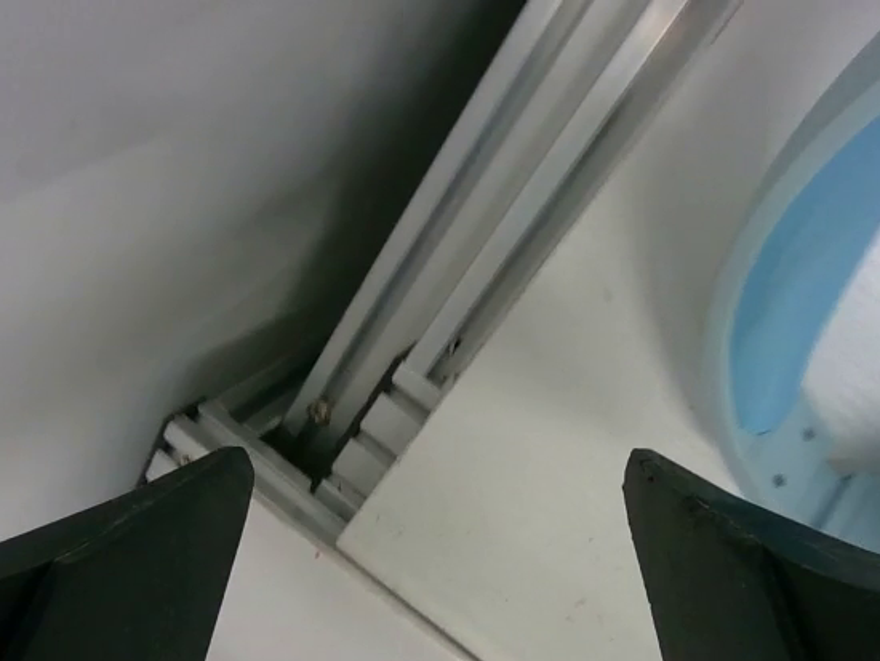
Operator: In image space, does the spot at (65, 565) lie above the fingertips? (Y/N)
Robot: N
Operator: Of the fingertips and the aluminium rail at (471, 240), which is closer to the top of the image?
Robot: the aluminium rail at (471, 240)
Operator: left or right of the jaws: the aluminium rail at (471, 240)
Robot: right
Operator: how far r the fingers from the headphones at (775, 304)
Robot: 12.4 centimetres
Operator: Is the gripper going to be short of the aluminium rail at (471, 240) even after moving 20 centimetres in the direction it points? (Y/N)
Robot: N
